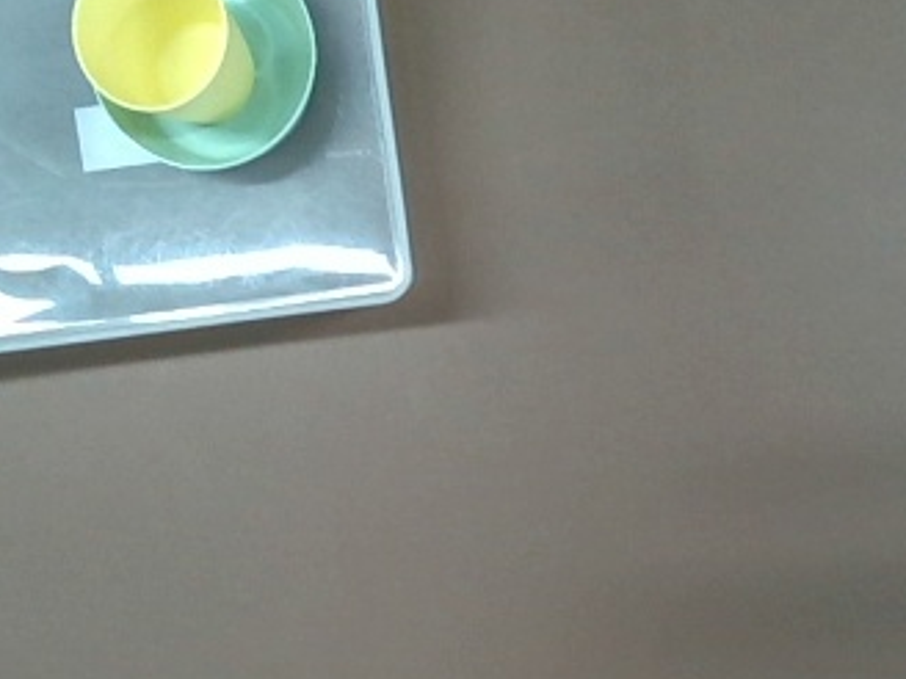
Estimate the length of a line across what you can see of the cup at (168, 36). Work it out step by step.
Actual size ~ 7.4 cm
Edge pixels: (89, 76), (225, 8)
Apparent size = sqrt((225 - 89)**2 + (76 - 8)**2) = 152 px
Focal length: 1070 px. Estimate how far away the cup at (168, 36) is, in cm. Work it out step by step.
Depth = focal length * actual size / apparent size = 1070 * 7.4 / 152 = 52.1 cm
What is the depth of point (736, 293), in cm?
61.0
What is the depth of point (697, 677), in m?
0.63
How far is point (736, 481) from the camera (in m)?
0.62
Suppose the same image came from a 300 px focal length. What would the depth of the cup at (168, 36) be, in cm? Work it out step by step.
Depth = focal length * actual size / apparent size = 300 * 7.4 / 152 = 14.6 cm
